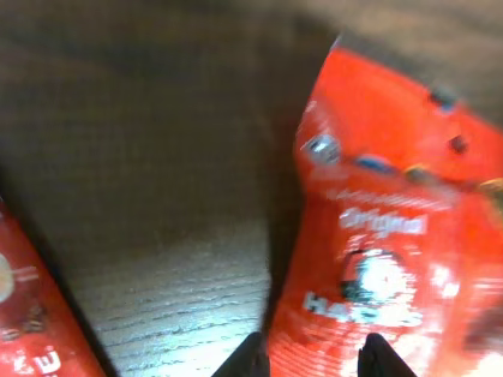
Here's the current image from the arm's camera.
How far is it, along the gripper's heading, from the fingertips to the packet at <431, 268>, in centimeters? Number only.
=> 2.8
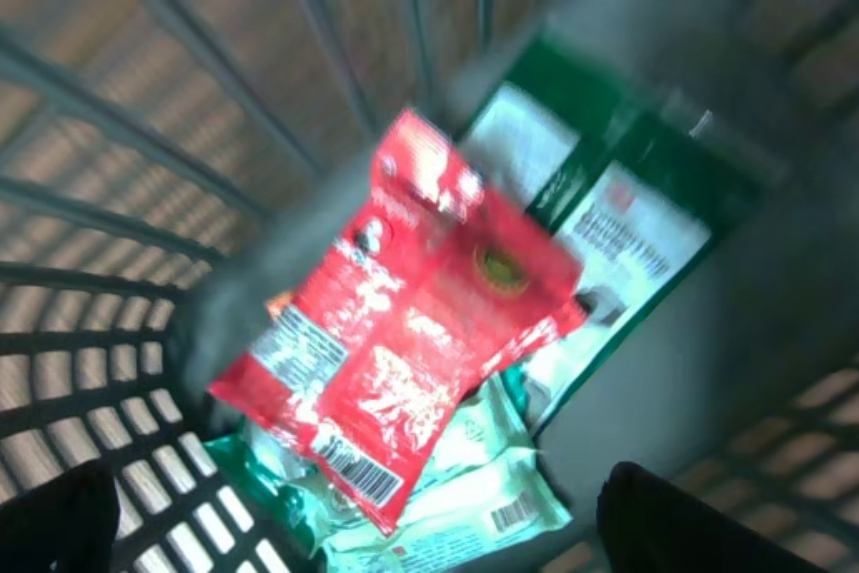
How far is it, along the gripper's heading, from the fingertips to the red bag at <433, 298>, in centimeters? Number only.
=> 15.2
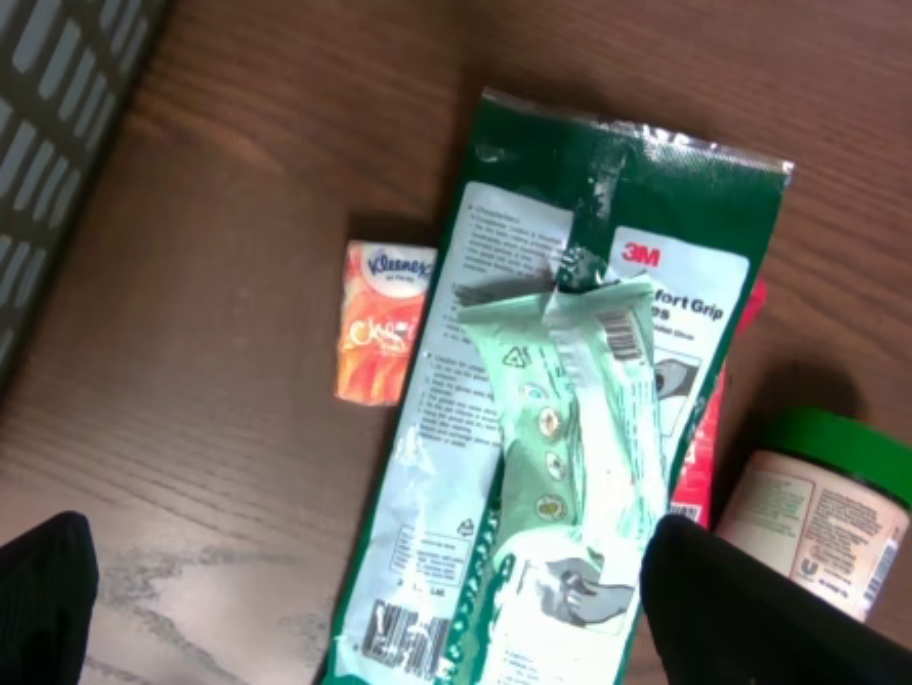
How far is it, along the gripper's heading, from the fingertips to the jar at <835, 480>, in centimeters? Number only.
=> 15.8
